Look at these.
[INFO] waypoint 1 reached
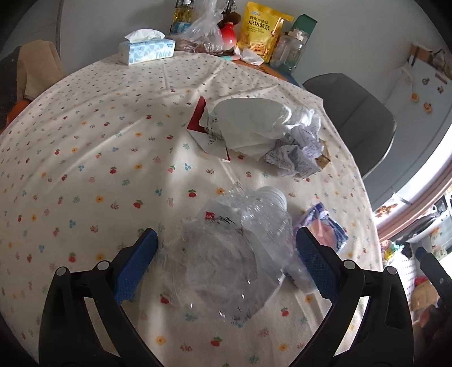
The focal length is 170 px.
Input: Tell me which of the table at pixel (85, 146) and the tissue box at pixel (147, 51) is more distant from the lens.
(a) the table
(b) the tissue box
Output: b
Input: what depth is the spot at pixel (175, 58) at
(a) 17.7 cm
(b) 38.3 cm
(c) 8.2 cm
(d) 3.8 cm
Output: b
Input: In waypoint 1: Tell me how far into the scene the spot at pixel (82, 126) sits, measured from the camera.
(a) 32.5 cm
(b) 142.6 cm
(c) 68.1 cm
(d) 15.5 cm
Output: d
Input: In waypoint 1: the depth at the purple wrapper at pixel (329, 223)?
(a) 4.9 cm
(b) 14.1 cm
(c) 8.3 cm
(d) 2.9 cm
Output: b
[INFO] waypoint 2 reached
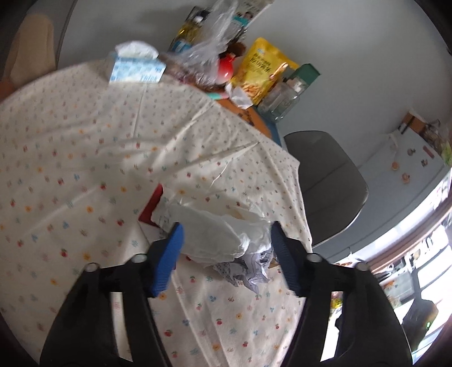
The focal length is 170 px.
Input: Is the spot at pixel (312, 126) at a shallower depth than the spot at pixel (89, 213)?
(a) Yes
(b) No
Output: b
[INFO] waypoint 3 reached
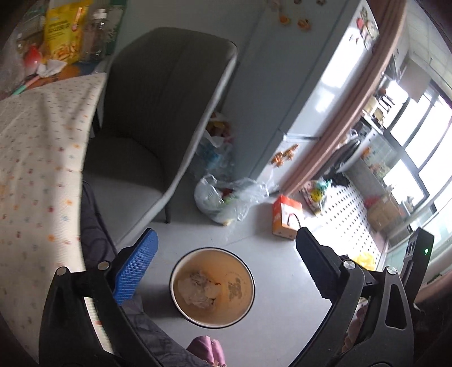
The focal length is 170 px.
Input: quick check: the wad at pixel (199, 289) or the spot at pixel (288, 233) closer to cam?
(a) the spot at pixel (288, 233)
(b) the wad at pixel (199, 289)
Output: b
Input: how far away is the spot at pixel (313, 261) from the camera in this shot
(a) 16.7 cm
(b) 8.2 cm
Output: b
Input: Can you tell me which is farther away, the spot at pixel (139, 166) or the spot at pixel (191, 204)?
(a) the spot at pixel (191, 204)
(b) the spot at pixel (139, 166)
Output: a
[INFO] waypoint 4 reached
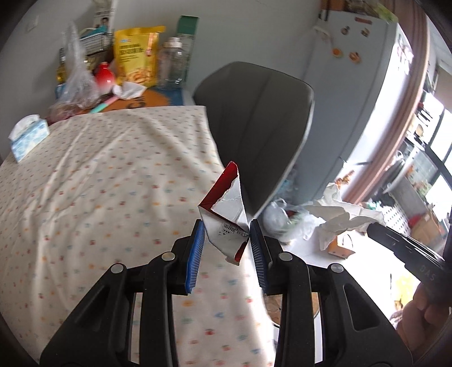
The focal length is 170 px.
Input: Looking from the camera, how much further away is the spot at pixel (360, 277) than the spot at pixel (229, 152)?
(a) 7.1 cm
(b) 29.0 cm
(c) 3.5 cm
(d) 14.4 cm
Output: d
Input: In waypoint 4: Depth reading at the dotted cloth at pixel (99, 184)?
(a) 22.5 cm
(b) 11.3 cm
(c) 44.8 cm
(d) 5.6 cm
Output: a
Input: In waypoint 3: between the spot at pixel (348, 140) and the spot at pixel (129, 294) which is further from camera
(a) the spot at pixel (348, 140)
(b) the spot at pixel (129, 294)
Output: a
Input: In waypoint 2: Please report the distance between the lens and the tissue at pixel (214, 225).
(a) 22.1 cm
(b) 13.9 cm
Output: b
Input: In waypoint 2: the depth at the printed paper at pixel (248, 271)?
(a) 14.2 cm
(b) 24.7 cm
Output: a
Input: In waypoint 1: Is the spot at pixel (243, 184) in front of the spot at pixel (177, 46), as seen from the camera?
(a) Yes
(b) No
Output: a
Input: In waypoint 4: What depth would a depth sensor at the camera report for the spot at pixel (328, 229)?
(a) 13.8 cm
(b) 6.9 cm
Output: a
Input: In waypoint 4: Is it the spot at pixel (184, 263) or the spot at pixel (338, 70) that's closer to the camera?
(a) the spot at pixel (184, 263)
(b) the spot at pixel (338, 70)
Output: a
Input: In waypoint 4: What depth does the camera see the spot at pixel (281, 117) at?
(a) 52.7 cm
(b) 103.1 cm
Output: a
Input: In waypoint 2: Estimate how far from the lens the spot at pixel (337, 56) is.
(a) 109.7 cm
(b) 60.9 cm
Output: b
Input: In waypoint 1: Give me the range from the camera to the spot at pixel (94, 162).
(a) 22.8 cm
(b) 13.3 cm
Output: b
